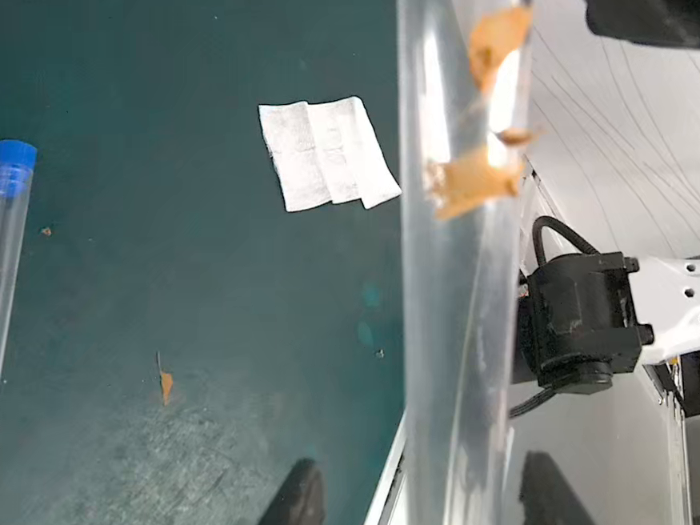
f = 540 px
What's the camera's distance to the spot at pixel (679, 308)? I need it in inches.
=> Somewhere near 13.9 in.
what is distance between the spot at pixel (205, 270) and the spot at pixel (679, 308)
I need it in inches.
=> Around 12.2 in.
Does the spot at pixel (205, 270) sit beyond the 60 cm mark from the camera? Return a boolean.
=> false
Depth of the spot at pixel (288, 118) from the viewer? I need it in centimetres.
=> That's 38.0 cm.
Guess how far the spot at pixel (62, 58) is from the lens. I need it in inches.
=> The spot at pixel (62, 58) sits about 11.0 in away.
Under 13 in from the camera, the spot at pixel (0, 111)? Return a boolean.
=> true
